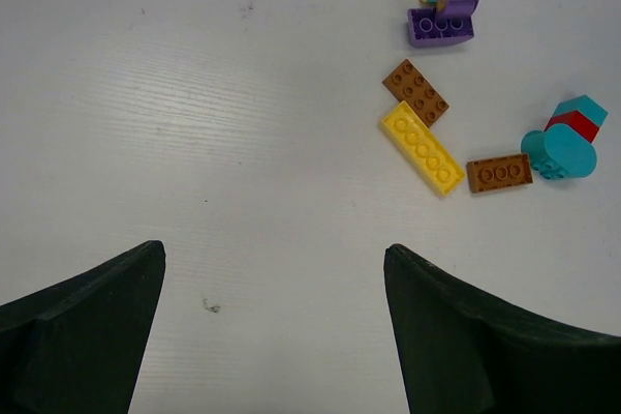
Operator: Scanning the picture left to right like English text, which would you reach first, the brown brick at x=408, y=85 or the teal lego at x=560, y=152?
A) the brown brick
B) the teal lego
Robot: A
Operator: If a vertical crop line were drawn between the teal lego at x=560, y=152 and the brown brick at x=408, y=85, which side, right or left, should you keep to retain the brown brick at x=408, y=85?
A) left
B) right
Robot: A
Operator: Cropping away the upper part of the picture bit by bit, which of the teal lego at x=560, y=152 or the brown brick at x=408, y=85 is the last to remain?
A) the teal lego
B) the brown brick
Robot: A
